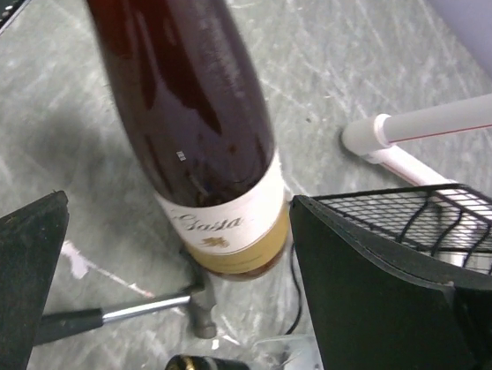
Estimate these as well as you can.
Taken left-right from the claw, the hammer is located 8 centimetres left.
The Euclidean distance from the gripper fingertips to the wine bottle at [175, 56] is 6 centimetres.
